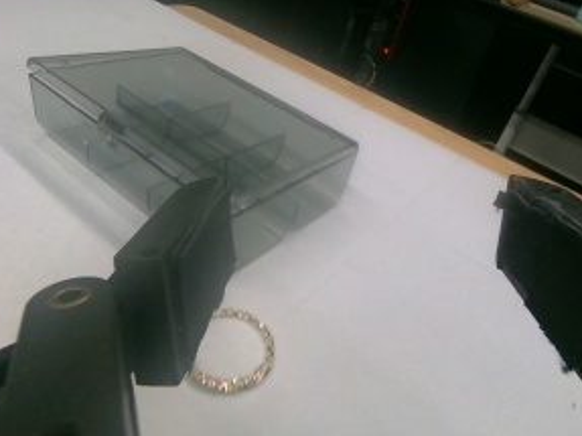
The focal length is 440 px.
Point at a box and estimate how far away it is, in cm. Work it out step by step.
Position in the image: (155, 116)
Edges: (35, 59), (317, 215)
Span in the image = √((317 − 35)² + (215 − 59)²) = 322 px
Real span ≈ 20.9 cm
Distance from the camera = focal length × real span ÷ span in the image = 440 × 20.9 ÷ 322 = 28.6 cm
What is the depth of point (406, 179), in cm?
37.8
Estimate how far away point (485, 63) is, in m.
1.573
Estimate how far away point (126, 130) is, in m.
0.241
